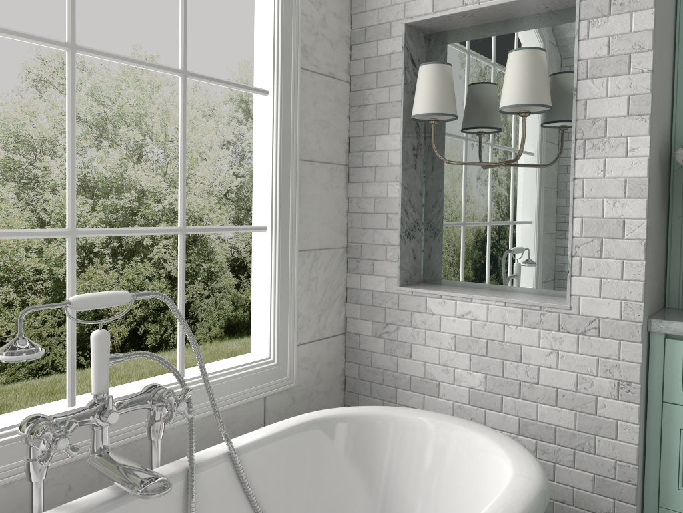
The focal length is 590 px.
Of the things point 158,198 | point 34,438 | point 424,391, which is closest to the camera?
point 34,438

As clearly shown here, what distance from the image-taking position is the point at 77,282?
696cm

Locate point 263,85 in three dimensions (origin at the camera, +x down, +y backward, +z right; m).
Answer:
(-0.56, -2.28, -0.30)

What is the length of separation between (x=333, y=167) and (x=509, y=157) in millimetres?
730

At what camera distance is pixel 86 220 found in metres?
7.02

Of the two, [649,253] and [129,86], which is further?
[129,86]

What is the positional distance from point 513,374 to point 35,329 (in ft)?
19.8

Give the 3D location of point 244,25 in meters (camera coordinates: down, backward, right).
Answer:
(-3.08, -8.87, -1.46)

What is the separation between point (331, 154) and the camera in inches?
99.8

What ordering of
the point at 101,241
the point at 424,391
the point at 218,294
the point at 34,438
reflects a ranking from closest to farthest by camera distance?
the point at 34,438 → the point at 424,391 → the point at 101,241 → the point at 218,294

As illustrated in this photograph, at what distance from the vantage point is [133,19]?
7406 millimetres

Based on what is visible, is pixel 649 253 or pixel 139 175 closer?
pixel 649 253

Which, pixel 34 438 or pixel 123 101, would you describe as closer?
pixel 34 438

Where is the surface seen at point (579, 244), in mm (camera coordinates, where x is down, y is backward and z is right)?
(45, -2028, 816)

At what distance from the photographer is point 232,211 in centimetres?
882

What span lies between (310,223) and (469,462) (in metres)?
1.09

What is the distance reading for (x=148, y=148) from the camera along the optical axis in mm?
7648

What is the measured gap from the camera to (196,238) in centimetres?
831

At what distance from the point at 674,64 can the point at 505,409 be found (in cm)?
142

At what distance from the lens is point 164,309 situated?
7930 mm

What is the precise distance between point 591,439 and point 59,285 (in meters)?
6.29

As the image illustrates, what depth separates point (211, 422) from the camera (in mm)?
2063

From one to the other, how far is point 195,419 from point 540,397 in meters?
1.21
